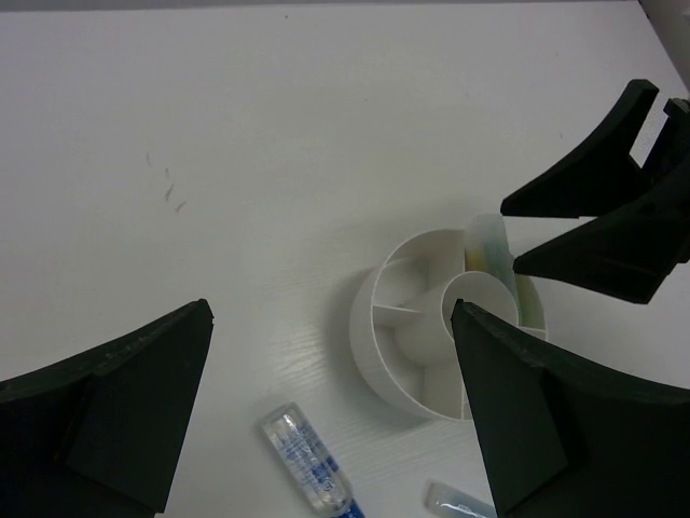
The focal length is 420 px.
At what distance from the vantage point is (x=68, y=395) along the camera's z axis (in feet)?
0.245

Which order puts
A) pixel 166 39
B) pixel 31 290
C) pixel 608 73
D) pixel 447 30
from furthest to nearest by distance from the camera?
pixel 608 73 > pixel 447 30 > pixel 166 39 > pixel 31 290

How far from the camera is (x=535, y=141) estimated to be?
1.706ft

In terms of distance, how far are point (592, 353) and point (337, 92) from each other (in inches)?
15.62

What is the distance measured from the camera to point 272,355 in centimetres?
36.8

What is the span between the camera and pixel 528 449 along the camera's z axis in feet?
0.289

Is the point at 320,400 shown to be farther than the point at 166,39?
No

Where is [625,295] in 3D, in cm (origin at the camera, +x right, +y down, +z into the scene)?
(17.5, 2.2, 26.5)

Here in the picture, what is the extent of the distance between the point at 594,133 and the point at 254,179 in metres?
0.291

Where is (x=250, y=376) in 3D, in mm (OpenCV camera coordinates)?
(-84, 99, 359)

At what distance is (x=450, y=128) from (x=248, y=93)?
230mm

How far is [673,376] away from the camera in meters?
0.467

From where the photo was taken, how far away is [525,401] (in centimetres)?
8.9

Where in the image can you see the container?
(372, 325)

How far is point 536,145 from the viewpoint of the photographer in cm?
51.9

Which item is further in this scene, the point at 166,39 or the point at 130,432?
the point at 166,39

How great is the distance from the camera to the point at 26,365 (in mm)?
321
